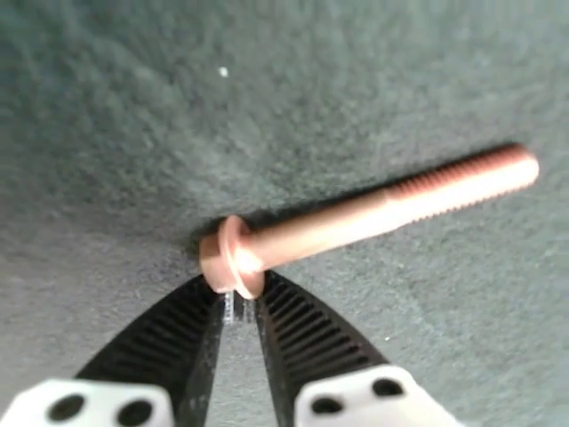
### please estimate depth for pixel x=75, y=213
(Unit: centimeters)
11.2 cm

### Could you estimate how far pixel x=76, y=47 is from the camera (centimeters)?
8.1 cm

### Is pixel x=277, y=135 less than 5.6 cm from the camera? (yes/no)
no

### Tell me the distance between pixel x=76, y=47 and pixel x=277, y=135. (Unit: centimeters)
4.6 cm

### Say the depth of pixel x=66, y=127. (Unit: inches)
3.7 in

